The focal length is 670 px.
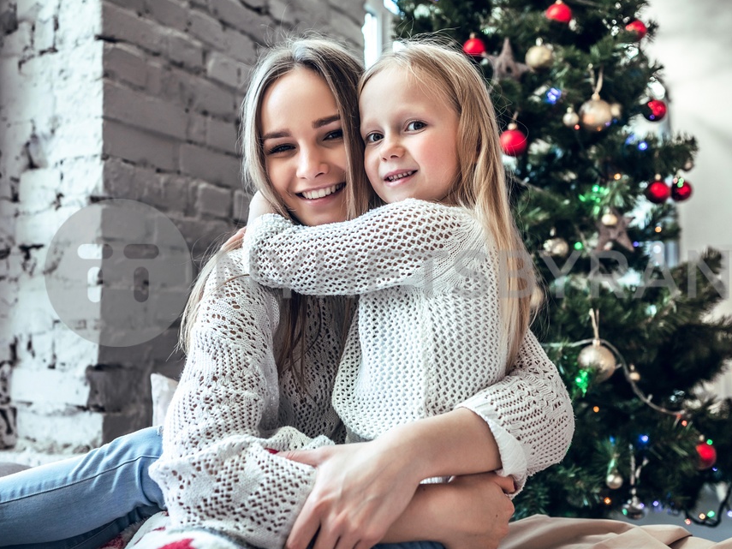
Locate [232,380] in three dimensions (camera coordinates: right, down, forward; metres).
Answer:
(-0.17, 0.14, 0.86)

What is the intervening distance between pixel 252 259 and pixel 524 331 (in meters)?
0.43

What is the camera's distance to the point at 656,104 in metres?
1.76

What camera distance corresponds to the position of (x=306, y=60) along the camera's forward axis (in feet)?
3.72

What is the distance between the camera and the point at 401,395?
0.88 meters

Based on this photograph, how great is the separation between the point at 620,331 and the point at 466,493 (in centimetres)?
94

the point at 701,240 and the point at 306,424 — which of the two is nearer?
the point at 306,424

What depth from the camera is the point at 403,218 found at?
0.90 m

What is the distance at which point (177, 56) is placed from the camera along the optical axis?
173 cm

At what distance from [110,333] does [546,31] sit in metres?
1.32

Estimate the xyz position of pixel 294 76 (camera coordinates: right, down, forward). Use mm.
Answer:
(-119, -331, 1121)

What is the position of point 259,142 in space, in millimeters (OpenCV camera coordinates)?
(-181, -225, 1144)

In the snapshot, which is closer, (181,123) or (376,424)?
(376,424)

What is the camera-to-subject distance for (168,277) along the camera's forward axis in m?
1.71

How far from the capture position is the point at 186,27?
1769 mm

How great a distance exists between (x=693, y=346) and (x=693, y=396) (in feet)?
0.47

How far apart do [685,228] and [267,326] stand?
565 centimetres

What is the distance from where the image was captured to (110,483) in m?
0.97

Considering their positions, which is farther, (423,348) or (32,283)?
(32,283)

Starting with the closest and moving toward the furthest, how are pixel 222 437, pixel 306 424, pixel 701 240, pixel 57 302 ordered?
pixel 222 437 → pixel 306 424 → pixel 57 302 → pixel 701 240

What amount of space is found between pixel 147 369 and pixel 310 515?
104cm

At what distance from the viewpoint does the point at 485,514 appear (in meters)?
0.85

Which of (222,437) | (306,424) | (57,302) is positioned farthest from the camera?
(57,302)
